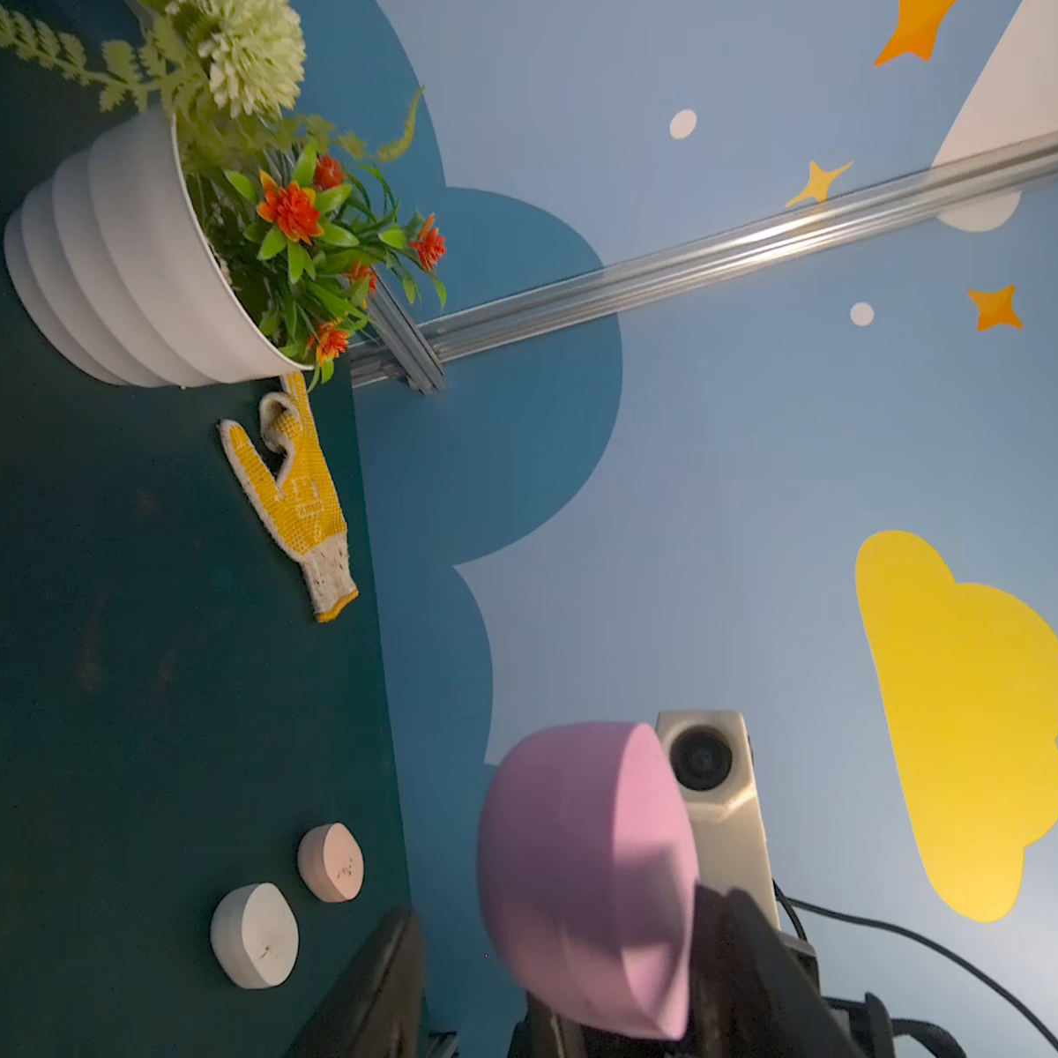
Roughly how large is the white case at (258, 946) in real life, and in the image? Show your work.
Actual size ≈ 5.8 cm
Edges: (235, 890), (275, 985)
Apparent size = √((275 - 235)² + (985 - 890)²) = 103 px
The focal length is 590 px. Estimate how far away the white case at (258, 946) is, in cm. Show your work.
Depth = focal length × actual size / apparent size = 590 × 5.8 / 103 = 33.2 cm
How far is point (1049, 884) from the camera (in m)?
0.551
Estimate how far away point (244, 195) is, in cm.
28.8
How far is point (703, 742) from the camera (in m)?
0.213
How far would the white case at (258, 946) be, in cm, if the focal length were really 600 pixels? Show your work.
Depth = focal length × actual size / apparent size = 600 × 5.8 / 103 = 33.8 cm
